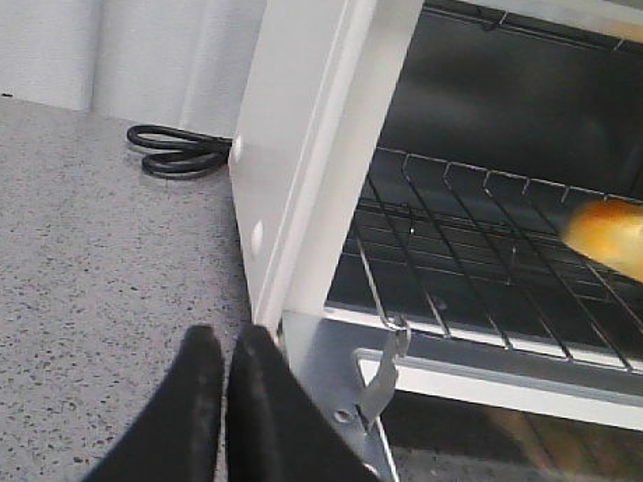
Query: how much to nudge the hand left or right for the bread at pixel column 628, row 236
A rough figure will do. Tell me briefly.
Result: Probably 7 inches right.
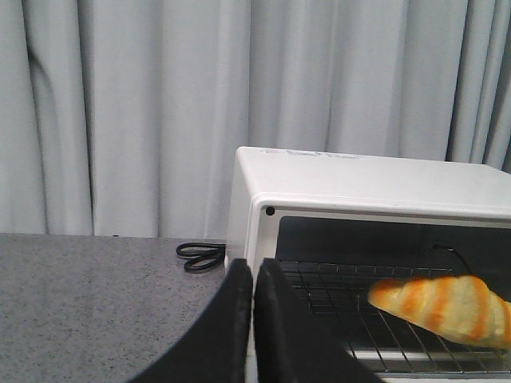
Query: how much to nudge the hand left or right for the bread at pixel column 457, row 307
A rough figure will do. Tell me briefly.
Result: Probably 7 inches right.
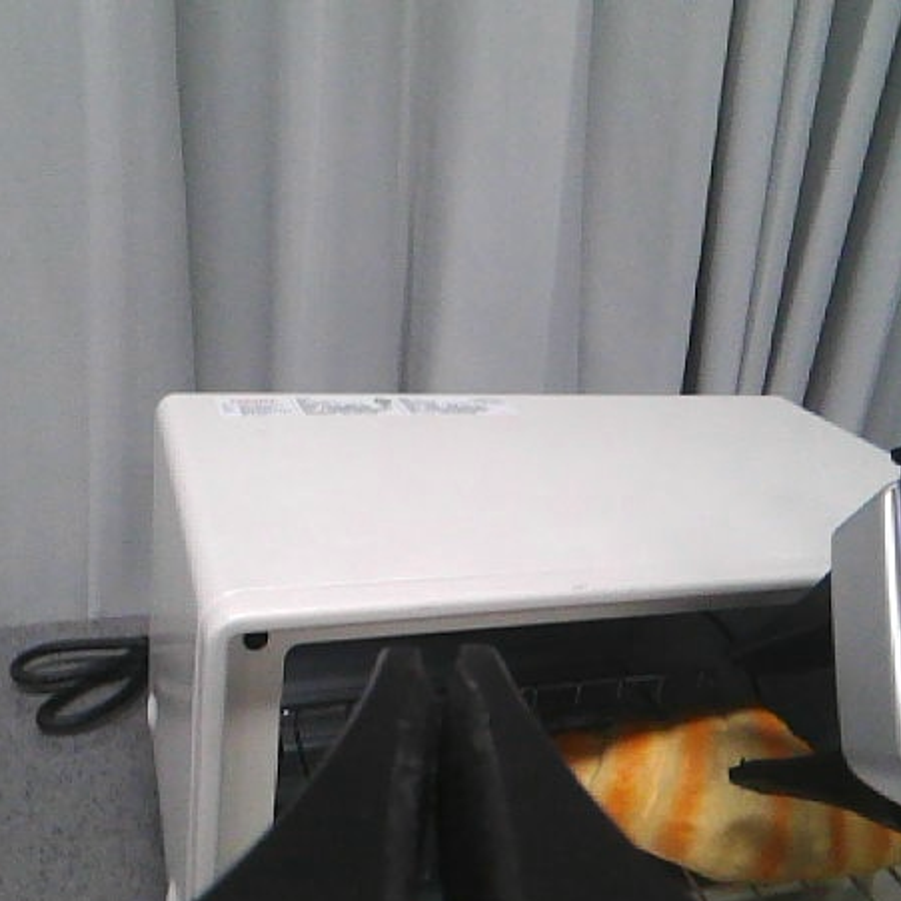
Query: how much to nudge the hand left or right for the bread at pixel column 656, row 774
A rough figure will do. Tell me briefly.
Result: Probably 3 inches right.
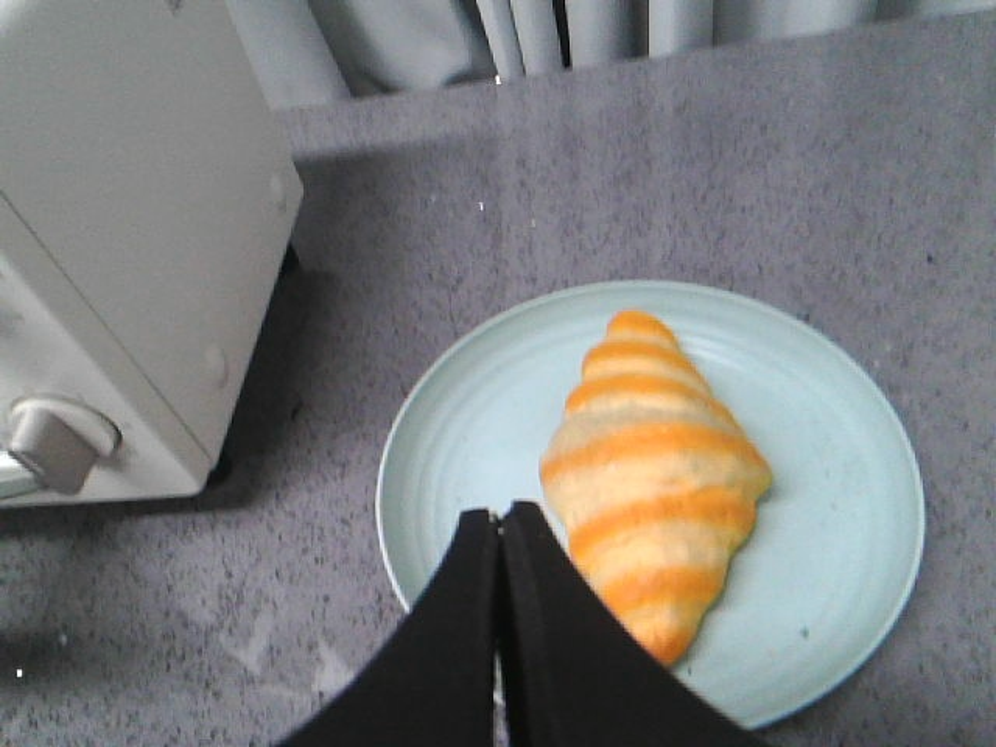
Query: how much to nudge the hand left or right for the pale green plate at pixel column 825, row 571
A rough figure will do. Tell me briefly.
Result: Probably 5 inches right.
